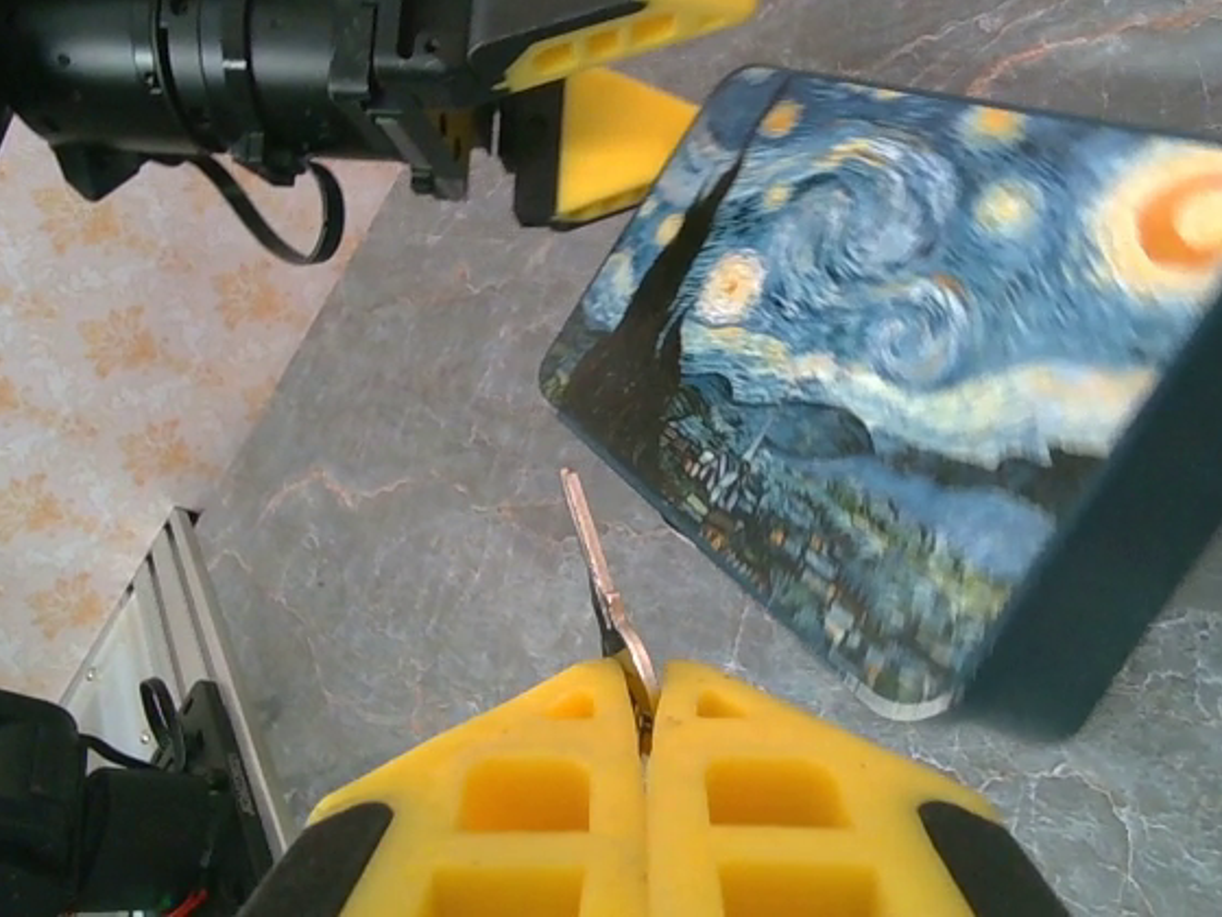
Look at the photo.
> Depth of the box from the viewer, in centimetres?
Roughly 18.8 centimeters from the viewpoint.
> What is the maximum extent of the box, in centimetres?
It comes to about 18.0 centimeters.
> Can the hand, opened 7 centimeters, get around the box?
no
